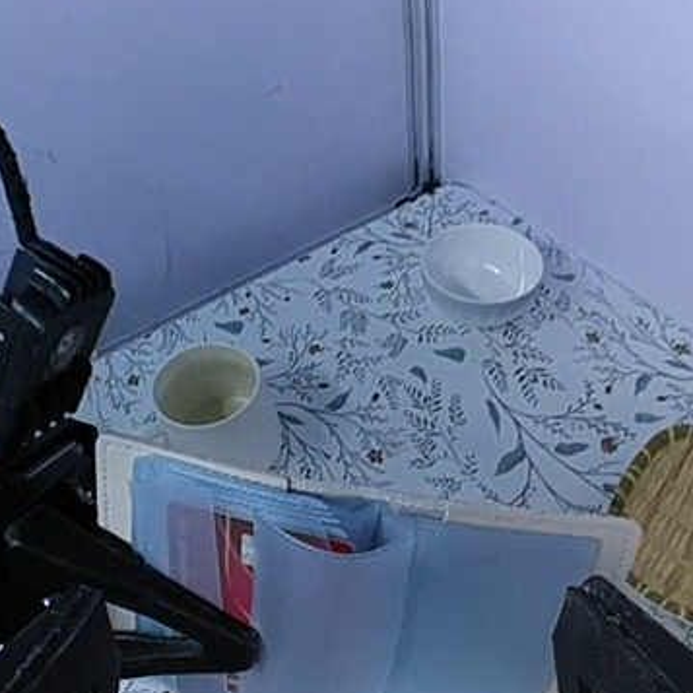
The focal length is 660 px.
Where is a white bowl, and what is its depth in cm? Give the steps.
Location: (484, 264)
Opposite edges: (424, 275), (542, 275)
Apparent span = 542 - 424 = 118 px
Real span: about 11.5 cm
Distance = focal length * real span / apparent span = 660 * 11.5 / 118 = 64.3 cm
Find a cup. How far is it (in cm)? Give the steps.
Location: (212, 389)
Opposite edges: (156, 408), (272, 408)
Apparent span = 272 - 156 = 116 px
Real span: about 9.2 cm
Distance = focal length * real span / apparent span = 660 * 9.2 / 116 = 52.3 cm
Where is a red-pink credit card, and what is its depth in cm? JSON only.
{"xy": [231, 567], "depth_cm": 17.1}
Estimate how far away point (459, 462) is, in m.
0.530
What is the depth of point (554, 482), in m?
0.503
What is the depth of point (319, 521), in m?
0.163
